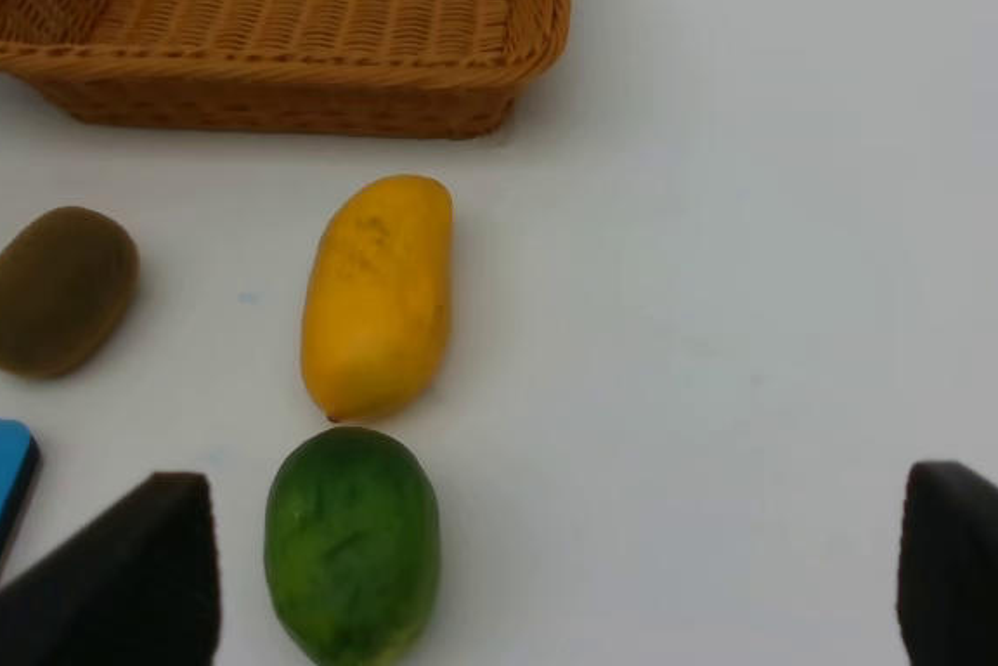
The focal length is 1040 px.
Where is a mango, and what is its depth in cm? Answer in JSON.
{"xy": [376, 292], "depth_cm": 40.6}
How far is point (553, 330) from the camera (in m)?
0.455
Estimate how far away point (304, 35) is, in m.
0.579
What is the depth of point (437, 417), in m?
0.427
